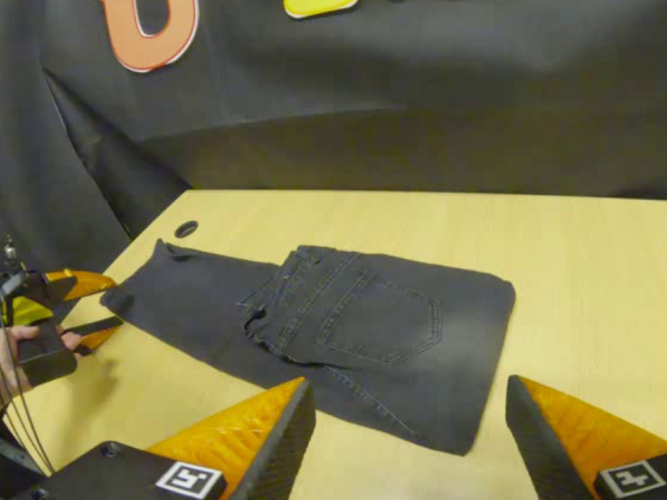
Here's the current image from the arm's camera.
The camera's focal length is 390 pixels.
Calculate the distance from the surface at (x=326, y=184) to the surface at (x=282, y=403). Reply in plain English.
I'd say 58.4 centimeters.

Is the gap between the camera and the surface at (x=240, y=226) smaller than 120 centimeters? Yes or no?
Yes

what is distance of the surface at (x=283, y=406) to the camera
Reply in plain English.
It's roughly 13.0 centimeters from the lens.

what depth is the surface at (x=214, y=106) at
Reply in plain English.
It's 59.2 centimeters away.

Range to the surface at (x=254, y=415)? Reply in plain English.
12.2 centimeters, roughly.

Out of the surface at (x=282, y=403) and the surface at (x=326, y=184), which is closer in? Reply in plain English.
That would be the surface at (x=282, y=403).

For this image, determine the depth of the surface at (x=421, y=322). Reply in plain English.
Approximately 37.5 centimeters.

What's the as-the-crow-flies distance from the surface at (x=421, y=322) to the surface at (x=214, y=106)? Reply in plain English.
51.5 centimeters

